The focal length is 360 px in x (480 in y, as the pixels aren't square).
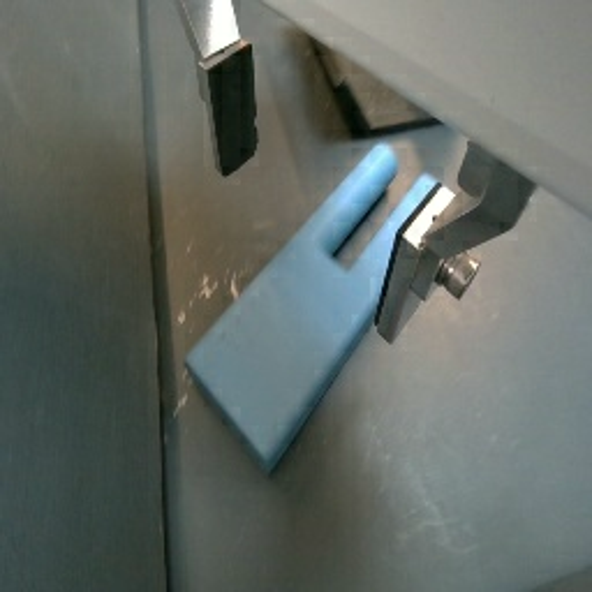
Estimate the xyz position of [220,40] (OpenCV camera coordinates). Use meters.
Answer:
(-0.024, -0.068, 0.127)

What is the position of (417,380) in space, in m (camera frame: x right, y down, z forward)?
(0.062, 0.031, 0.173)

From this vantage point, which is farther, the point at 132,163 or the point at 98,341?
the point at 132,163

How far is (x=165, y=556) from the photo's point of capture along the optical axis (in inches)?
5.46

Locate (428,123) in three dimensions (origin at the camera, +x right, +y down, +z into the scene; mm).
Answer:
(100, -92, 256)

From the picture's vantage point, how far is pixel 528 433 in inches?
6.44

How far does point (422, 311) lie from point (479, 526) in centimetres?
7.9

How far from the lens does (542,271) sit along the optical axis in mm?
204

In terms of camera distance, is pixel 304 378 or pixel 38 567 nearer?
pixel 38 567

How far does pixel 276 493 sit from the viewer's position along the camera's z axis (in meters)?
0.149

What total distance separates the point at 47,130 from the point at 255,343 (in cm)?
12.7

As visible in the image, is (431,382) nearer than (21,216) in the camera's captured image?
No

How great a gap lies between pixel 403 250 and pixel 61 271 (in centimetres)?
13.3

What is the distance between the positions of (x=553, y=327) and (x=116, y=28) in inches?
12.39

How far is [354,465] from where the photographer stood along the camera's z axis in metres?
0.155

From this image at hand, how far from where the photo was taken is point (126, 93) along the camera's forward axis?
0.231m

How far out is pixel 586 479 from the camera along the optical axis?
0.156m

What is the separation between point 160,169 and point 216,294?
0.274ft

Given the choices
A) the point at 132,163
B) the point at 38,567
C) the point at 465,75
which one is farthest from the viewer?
the point at 132,163

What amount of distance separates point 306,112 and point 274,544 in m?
0.211

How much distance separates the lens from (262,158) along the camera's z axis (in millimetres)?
237

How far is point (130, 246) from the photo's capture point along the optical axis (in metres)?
0.179

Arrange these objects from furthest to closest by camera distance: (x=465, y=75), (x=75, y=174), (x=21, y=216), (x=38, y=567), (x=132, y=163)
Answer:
(x=132, y=163), (x=75, y=174), (x=21, y=216), (x=38, y=567), (x=465, y=75)
